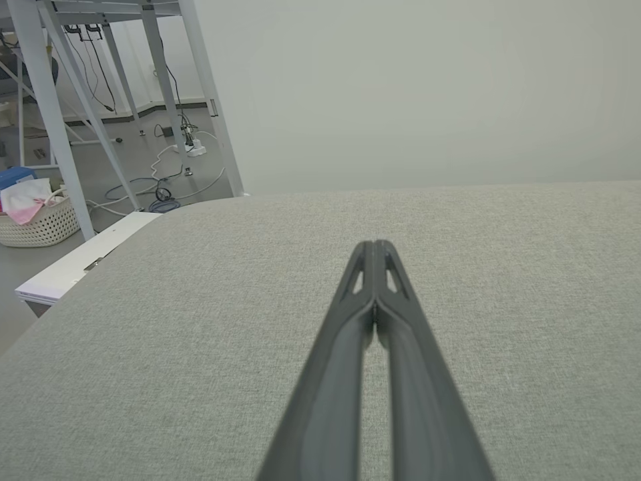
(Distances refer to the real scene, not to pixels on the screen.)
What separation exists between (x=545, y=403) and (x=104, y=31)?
269.5cm

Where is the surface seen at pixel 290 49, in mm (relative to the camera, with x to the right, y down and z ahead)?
(-55, -357, 601)

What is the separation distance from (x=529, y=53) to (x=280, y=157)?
53.3cm

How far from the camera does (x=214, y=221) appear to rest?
457 millimetres

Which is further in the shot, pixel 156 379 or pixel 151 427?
pixel 156 379

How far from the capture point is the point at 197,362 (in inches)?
10.38

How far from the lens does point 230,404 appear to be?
23.2 centimetres

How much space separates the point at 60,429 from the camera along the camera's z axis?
0.783ft

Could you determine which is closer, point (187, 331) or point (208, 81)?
point (187, 331)

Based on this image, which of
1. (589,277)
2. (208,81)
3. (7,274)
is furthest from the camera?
(7,274)

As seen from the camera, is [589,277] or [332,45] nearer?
[589,277]

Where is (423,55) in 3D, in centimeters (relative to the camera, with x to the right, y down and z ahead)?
(18.9, -34.1, 56.3)

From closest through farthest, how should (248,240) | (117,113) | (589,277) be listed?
(589,277), (248,240), (117,113)

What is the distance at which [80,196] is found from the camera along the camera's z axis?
42.08 inches

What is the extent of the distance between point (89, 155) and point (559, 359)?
107.64 inches

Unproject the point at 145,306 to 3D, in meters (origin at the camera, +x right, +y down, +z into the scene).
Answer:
(-0.164, 0.063, 0.329)

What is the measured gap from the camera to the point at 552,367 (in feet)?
0.67

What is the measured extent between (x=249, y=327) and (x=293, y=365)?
0.06 metres

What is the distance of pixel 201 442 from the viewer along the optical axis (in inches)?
8.49

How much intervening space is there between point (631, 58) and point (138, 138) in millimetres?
2704

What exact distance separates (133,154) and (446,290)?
2315 millimetres

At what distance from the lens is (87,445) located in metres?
0.23

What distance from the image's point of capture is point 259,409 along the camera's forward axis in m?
0.23
